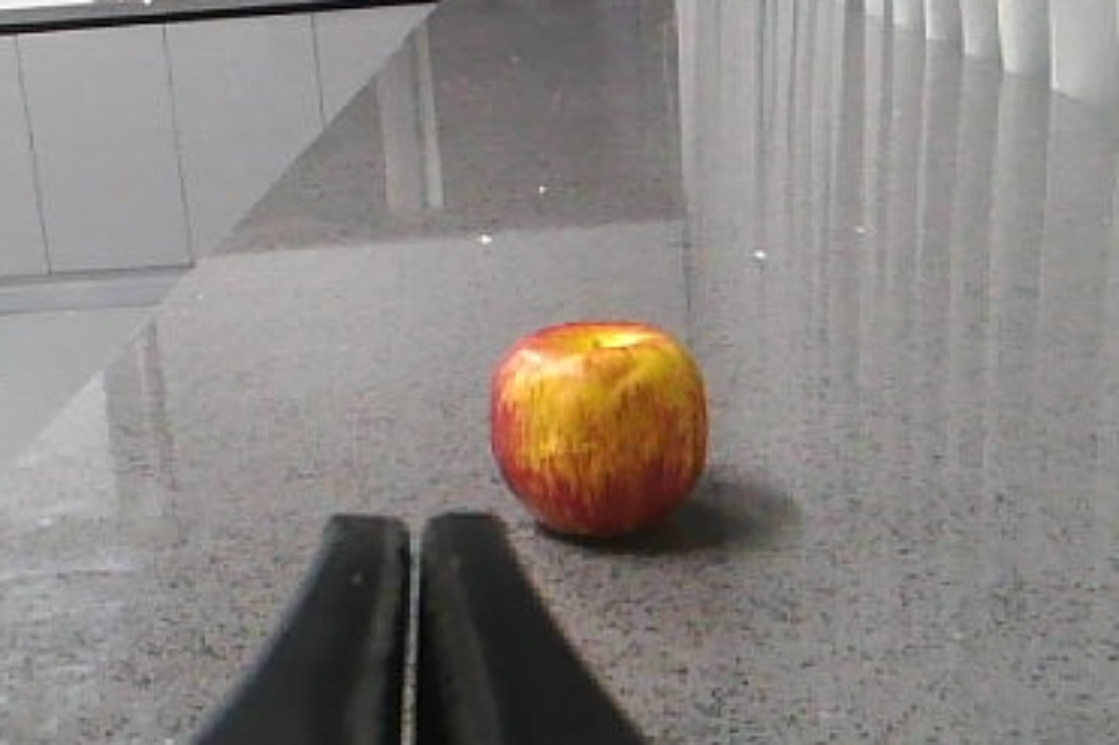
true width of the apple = 6.9 cm
